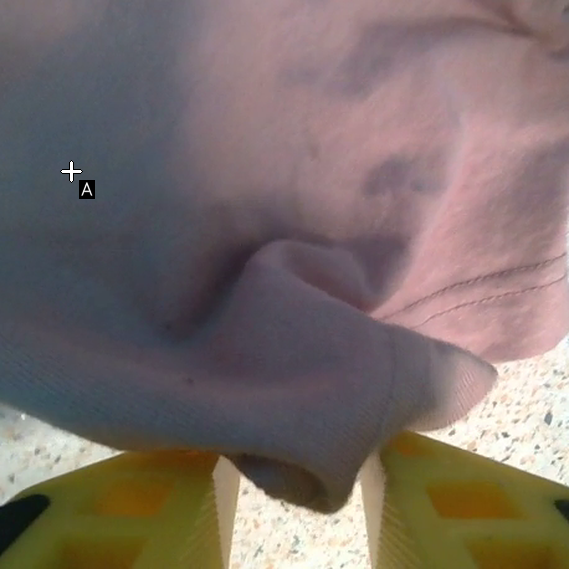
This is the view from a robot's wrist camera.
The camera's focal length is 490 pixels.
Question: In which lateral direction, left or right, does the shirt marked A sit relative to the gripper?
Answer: left

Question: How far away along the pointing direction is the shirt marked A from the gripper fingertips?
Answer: roughly 29mm

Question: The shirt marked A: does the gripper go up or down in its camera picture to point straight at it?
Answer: up

